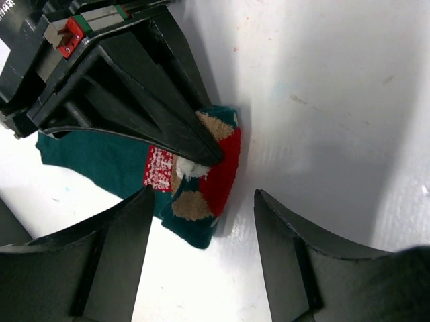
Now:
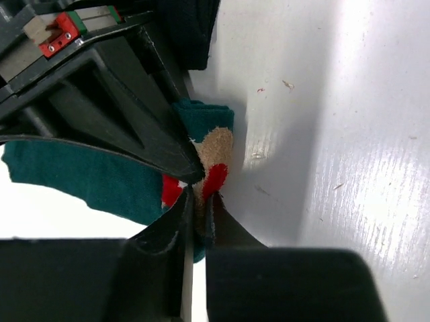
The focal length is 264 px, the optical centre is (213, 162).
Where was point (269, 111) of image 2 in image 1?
[306, 10]
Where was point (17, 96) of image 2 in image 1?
moved
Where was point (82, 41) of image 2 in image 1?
moved
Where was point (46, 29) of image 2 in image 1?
moved
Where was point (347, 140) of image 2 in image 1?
[399, 22]
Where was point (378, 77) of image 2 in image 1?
out of view
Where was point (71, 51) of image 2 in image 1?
moved
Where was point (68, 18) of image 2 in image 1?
moved
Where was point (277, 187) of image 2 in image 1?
[314, 93]
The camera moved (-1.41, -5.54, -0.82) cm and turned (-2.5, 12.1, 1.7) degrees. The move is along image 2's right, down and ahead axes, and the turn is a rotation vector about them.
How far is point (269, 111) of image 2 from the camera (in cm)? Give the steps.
In image 1: (306, 10)
Lens distortion: small
With the camera's turn undone = (306, 10) rotated by (2.5, -12.1, -1.7) degrees = (244, 0)
Disparity in y = 0 - 111 = -111 px
Pixels from centre = 0 - 162 = -162 px
Depth = (focal length * move down - pixels from centre * move ahead) / disparity = (264 * (-5.54) - (-162) * (-0.82)) / (-111) = (-1462.56 - 132.84) / (-111) = -1595.4 / (-111) = 14.4 cm
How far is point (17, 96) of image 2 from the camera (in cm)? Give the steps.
In image 1: it moved, so can't triangulate
Depth ≈ 11.1 cm
